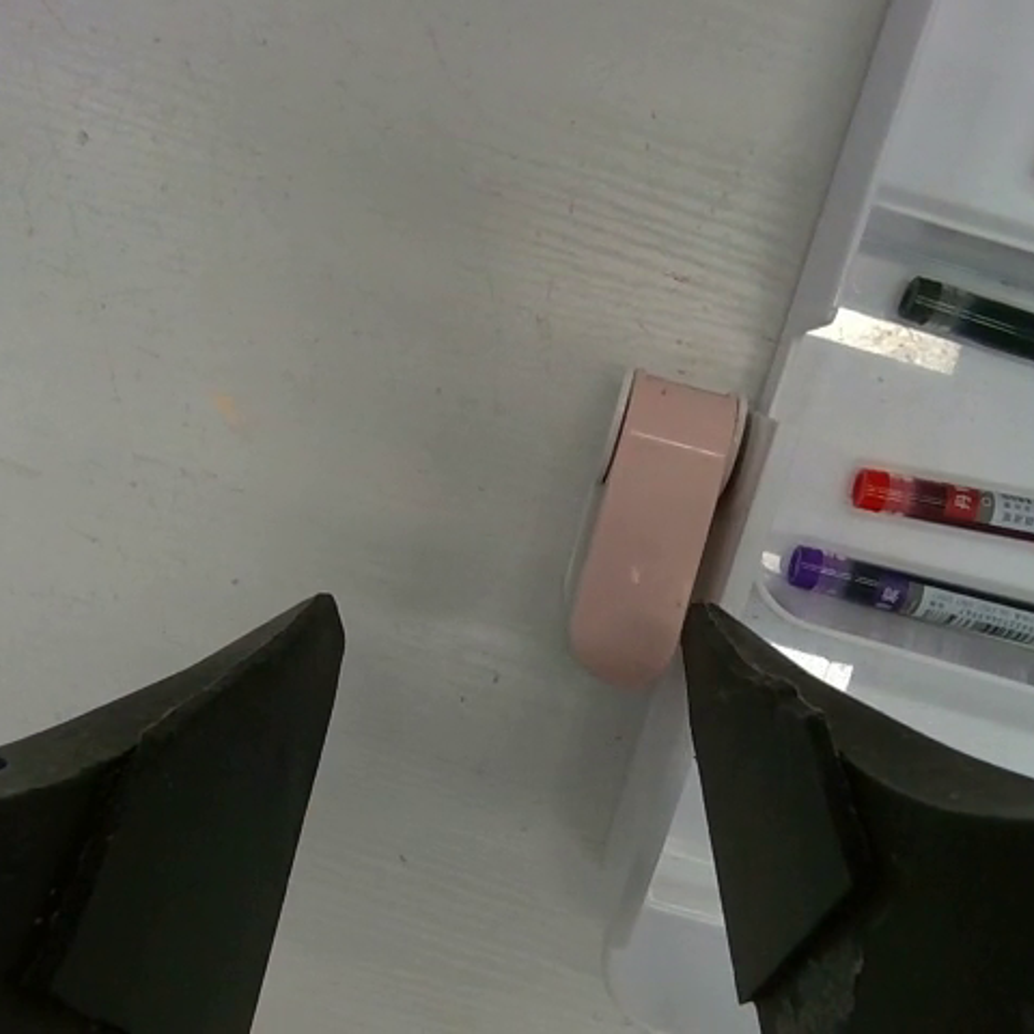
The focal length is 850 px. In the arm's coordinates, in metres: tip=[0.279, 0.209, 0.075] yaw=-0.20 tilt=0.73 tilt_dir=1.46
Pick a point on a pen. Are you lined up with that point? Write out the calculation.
Pen: pixel (862, 582)
Spot straight below the gripper: (540, 559)
Error right in the image ≈ 0.075 m
Error up in the image ≈ -0.001 m
Image right, in the arm's axes = (cos(yaw), sin(yaw)) = (cos(-0.20), sin(-0.20)) = (0.980, -0.199)
Image up, in the arm's axes = (-sin(yaw), cos(yaw)) = (0.199, 0.980)
Move = error right * image right + error up * image up = 0.075 * (0.980, -0.199) + (-0.001) * (0.199, 0.980) = (0.073, -0.016) m
Goal = tip + move = (0.279, 0.209) + (0.073, -0.016) = (0.352, 0.193) m
Length of the move = sqrt(0.073^2 + (-0.016)^2) = 0.075 m
Lined up (within 0.02 m)? 0.075 >= 0.02, so no
